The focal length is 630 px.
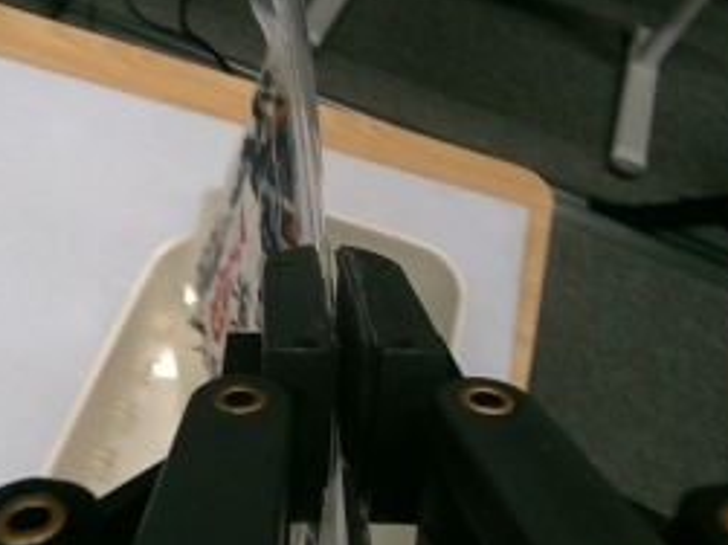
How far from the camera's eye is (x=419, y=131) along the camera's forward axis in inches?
52.30

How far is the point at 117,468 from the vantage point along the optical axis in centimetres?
28.8

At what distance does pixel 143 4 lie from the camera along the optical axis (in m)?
1.36

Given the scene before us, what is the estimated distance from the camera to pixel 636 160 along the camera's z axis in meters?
1.35

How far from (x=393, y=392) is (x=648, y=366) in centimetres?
120.2

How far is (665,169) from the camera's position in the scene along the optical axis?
141.5cm

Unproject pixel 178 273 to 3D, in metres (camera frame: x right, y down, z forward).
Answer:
(-0.095, 0.001, 0.313)

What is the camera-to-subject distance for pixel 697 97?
155.7 centimetres

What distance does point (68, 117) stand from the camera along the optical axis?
0.39 metres

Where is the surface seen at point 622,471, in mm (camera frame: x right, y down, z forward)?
(403, 316, 1063)

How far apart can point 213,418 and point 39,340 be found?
0.29 metres

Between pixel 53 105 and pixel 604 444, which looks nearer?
pixel 53 105

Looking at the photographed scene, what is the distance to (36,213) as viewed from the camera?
1.155 feet

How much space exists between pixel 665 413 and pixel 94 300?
1053mm

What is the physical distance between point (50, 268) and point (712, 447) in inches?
44.06

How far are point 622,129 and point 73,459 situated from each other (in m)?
1.36

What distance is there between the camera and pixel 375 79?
4.523ft

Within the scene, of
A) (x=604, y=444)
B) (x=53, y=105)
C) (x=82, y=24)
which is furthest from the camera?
(x=82, y=24)

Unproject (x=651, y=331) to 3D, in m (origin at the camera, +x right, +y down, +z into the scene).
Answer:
(0.504, 0.107, 1.207)

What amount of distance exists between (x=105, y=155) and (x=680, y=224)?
113.6 centimetres

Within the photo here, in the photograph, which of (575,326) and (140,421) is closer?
(140,421)

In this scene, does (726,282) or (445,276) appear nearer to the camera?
(445,276)

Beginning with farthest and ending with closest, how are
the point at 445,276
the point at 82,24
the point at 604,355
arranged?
the point at 82,24 > the point at 604,355 > the point at 445,276
